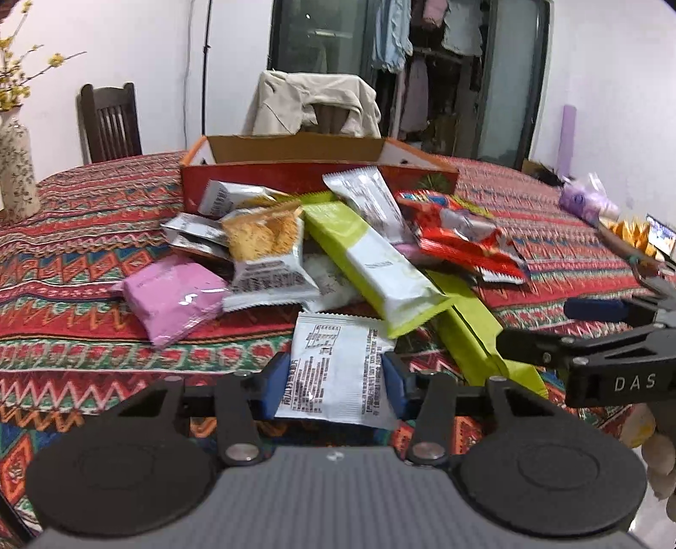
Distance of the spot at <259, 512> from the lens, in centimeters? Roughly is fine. Depth: 4cm.
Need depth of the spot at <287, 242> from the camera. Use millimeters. Somewhere near 217mm.
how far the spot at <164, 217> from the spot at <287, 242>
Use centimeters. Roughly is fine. Around 22cm, point to point.
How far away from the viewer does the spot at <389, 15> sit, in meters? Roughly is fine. The depth is 2.01m.
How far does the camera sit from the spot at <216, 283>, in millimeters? I'd say 214mm.
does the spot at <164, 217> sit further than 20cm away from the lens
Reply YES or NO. YES.
